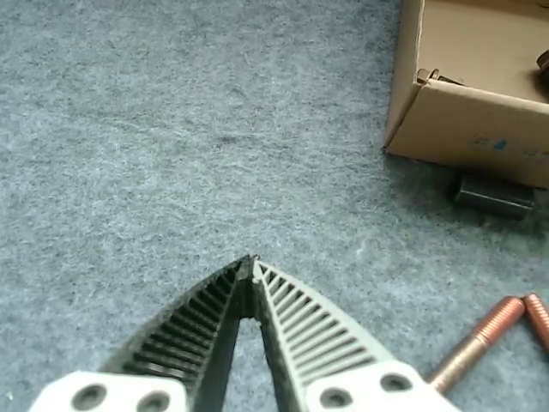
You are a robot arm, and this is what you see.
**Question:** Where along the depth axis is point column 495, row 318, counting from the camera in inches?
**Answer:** 6.5 inches

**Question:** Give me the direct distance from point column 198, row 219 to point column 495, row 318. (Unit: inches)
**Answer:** 5.5 inches

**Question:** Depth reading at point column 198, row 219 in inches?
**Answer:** 7.4 inches

